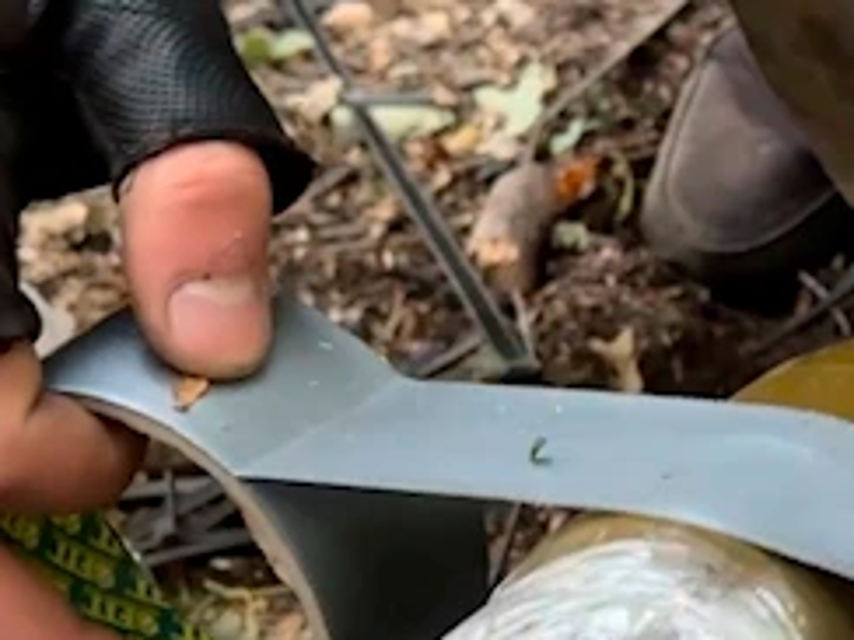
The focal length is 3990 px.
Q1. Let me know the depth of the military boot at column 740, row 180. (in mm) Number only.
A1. 1568

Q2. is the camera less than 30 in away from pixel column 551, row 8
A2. No

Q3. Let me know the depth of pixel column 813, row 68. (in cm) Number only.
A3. 144.3

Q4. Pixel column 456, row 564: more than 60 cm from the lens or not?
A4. Yes

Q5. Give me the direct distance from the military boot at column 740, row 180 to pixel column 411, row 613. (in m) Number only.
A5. 0.542

